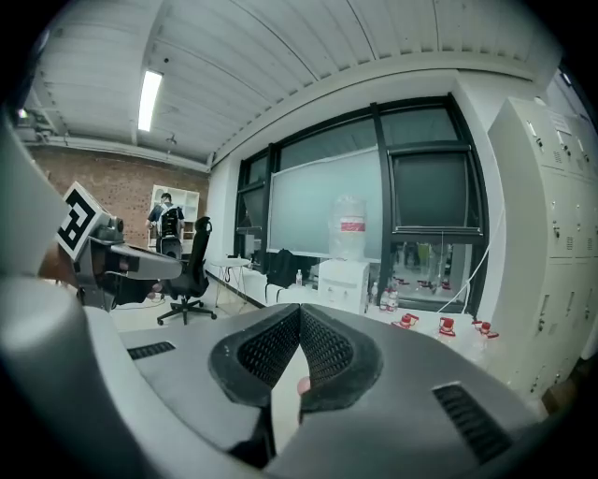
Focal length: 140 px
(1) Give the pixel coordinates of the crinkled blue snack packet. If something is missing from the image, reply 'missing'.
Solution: missing
